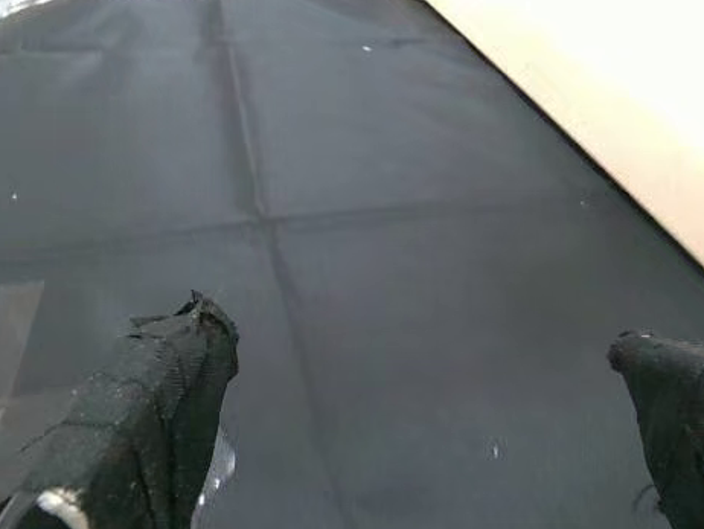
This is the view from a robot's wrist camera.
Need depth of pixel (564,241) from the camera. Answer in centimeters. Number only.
25.3

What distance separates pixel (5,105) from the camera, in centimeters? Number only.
34.4

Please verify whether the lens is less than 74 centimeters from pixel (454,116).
Yes

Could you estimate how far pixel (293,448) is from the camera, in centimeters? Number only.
17.7

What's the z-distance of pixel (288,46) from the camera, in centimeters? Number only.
42.7

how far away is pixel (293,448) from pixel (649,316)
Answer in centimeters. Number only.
13.5

